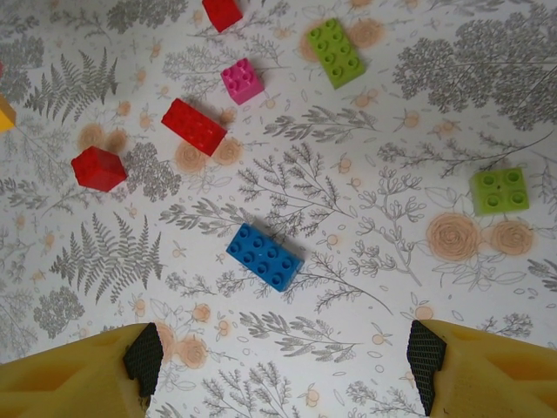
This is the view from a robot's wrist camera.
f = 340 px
1. After going 50 cm forward, am I still short of the red cube brick seen at (97,168)?
No.
2. Is my hand nearer to the magenta brick seen at (242,80) or to the small lime brick seen at (499,192)?
The small lime brick.
3. Which way to the blue brick seen at (265,256) from the tool tip, left or right?
Left.
4. In the image from the wrist camera, what shift lines the gripper up on the long green brick seen at (336,52)?
Right 5.3 cm and up 7.0 cm.
5. What left-right shift would put the TCP in line with the long red brick seen at (193,127)?
Left 8.7 cm.
6. Which side of the fingers is the red cube brick seen at (97,168) on, and how far over?
Left 18.7 cm.
7. I'd like the distance from the camera to the blue brick seen at (265,256).
~29.8 cm.
